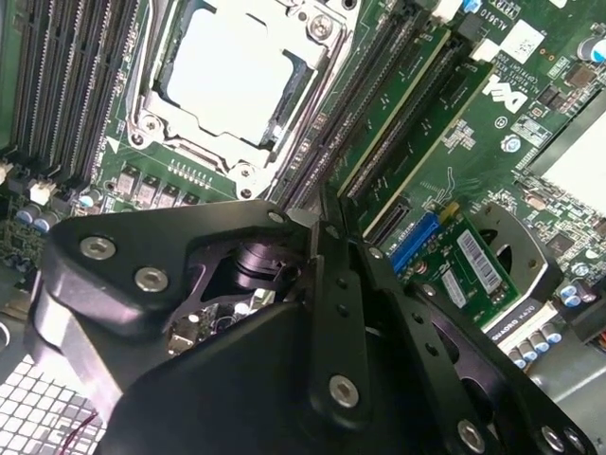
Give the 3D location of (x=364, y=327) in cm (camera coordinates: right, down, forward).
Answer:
(1.4, 2.3, 8.4)

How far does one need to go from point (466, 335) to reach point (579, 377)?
160 millimetres

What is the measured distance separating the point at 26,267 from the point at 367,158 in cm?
20.5

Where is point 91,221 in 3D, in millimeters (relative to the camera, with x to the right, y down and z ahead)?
(-44, -1, 78)

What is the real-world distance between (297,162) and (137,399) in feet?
0.442

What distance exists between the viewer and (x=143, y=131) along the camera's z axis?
168mm

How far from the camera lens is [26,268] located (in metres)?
0.218

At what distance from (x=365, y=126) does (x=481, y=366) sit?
0.105 metres

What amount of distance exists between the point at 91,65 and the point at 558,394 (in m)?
0.296

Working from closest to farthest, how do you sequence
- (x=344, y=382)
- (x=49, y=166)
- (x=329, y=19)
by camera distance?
(x=344, y=382) < (x=329, y=19) < (x=49, y=166)

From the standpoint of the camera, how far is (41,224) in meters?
0.193

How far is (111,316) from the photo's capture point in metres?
0.067

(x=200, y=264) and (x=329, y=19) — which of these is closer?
(x=200, y=264)

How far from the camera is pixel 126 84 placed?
0.161 meters

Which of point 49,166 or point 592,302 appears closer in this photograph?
point 49,166

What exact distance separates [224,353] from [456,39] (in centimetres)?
13.0

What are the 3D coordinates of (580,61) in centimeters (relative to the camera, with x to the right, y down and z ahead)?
(11.2, -6.5, 14.8)

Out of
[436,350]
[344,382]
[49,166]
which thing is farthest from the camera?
[49,166]

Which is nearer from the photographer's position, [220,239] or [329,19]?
[220,239]

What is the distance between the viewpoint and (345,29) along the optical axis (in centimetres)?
14.4

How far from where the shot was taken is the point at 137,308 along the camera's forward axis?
0.066 m

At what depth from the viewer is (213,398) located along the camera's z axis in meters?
0.060

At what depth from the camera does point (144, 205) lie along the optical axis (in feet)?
0.631
